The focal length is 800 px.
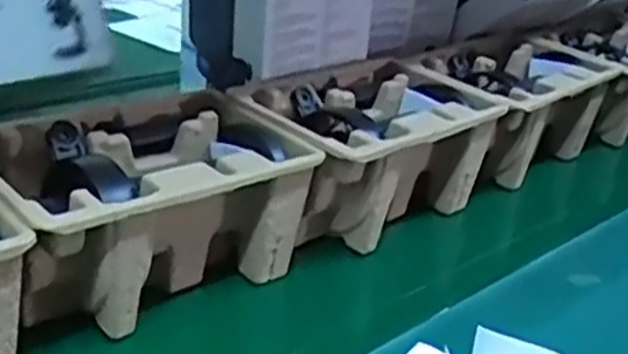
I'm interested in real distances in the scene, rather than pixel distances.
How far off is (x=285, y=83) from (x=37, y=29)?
22.4 cm

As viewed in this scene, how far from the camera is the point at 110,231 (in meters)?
0.48

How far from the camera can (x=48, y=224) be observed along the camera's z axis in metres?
0.44

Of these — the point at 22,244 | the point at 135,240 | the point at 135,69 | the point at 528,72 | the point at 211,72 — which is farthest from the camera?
the point at 135,69

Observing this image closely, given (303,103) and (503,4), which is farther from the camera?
(503,4)

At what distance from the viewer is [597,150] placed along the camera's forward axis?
3.145 ft

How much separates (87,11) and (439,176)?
349 mm

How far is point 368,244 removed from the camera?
663 millimetres

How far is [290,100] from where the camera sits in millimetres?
686

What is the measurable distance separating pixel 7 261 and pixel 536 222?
1.882 ft

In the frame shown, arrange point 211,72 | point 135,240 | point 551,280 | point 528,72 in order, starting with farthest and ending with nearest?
point 528,72, point 211,72, point 551,280, point 135,240

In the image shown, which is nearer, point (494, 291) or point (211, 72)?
point (494, 291)

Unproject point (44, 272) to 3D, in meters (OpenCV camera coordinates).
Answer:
(-0.168, 0.059, 0.497)

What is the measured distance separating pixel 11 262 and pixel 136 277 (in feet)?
0.31

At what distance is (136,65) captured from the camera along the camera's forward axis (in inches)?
41.84

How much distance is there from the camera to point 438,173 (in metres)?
0.73

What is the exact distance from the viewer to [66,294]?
530 mm

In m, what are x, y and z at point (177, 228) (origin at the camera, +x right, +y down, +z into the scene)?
(-0.096, 0.036, 0.561)

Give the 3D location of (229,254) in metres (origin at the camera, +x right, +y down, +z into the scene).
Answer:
(-0.066, 0.060, 0.625)

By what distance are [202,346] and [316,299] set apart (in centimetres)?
10.8

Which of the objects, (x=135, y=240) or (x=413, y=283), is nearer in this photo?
(x=135, y=240)

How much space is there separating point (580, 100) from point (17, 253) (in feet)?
2.03

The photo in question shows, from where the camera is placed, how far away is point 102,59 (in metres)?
0.72
